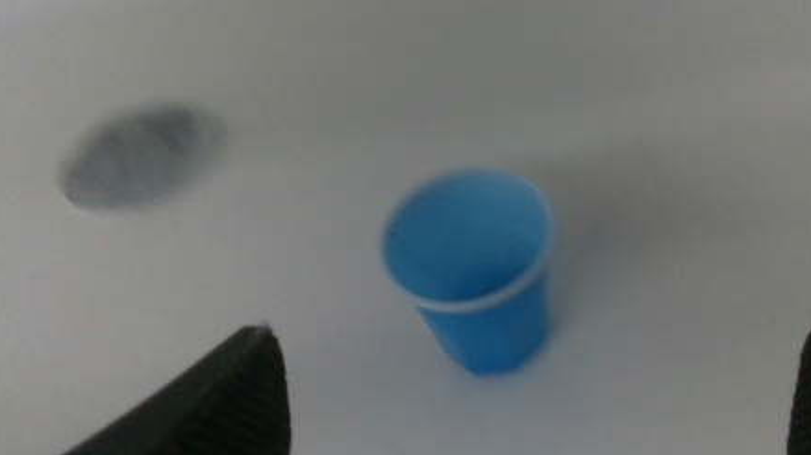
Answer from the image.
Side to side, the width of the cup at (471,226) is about 2.5 inches.
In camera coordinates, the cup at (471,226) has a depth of 14.2 inches.
